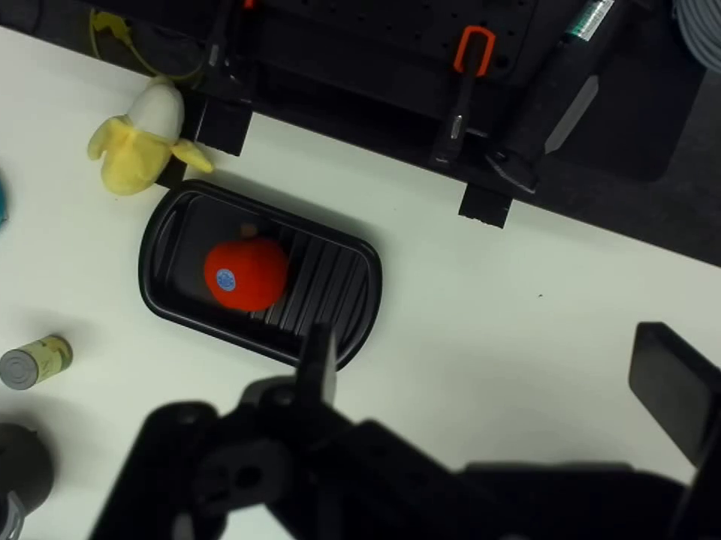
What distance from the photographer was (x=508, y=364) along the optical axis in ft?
1.95

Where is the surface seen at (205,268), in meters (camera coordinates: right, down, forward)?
(-0.151, -0.002, 0.543)

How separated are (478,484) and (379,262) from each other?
1.596 feet

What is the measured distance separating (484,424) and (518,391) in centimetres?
5.3

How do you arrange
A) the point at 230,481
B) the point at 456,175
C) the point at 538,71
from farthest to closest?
the point at 456,175 → the point at 538,71 → the point at 230,481

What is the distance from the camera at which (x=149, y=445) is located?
0.331ft

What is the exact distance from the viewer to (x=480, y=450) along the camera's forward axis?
611 mm

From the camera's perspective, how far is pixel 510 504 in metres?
0.08

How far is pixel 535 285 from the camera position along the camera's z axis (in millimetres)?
582

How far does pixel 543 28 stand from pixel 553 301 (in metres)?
0.27

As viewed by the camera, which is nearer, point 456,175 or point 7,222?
point 456,175

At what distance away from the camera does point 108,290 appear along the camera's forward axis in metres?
0.62

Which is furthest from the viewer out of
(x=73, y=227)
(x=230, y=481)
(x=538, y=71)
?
(x=73, y=227)

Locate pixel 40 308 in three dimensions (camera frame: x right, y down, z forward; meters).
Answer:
(-0.356, 0.043, 0.625)

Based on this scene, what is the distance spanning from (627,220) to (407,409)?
0.96 m

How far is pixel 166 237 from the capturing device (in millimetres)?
589

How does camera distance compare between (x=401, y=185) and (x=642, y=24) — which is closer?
(x=642, y=24)

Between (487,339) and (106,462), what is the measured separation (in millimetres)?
459

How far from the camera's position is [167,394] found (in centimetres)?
62.9

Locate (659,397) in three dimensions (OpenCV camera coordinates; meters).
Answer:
(0.078, 0.033, 0.142)

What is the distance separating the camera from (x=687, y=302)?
1.880ft

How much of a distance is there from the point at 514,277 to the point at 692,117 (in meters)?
0.99
